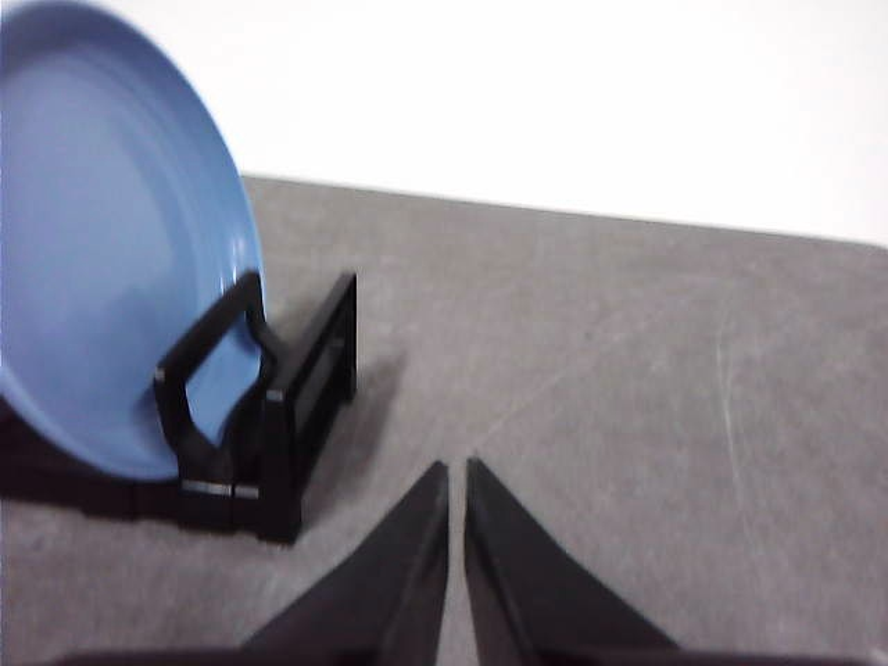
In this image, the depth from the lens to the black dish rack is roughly 27.4 cm.
